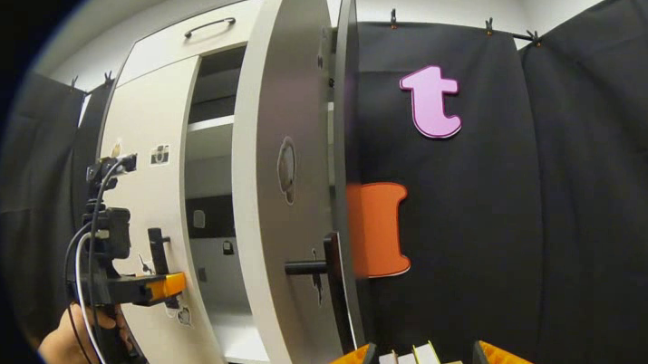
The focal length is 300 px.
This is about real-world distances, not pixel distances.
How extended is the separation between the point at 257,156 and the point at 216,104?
74.9 centimetres

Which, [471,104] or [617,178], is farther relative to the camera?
[471,104]

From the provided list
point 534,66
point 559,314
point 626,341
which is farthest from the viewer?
point 534,66

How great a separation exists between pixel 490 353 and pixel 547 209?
37.63 inches

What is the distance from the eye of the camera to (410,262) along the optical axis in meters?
0.861

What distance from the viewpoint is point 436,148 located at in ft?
2.915

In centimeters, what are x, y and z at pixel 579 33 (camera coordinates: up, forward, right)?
(61.3, 56.0, 74.8)

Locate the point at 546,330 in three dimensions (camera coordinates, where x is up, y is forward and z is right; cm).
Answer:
(-61.4, 68.4, 75.7)

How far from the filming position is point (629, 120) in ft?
1.377

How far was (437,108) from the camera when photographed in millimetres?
901

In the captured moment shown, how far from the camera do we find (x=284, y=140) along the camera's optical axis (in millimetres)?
224

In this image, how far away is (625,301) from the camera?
0.383m

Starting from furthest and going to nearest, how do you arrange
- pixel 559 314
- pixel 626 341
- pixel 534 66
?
pixel 534 66
pixel 559 314
pixel 626 341

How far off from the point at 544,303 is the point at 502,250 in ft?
1.025

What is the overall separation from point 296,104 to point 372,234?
2.322ft

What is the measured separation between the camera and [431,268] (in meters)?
0.842

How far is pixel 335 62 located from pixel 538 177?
823 millimetres

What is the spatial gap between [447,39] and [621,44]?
0.657 m

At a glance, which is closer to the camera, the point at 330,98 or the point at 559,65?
the point at 330,98

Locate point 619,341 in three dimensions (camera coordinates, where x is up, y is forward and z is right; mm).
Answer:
(-499, 356, 763)

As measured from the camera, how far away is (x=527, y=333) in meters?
0.714

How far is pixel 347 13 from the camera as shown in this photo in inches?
17.38
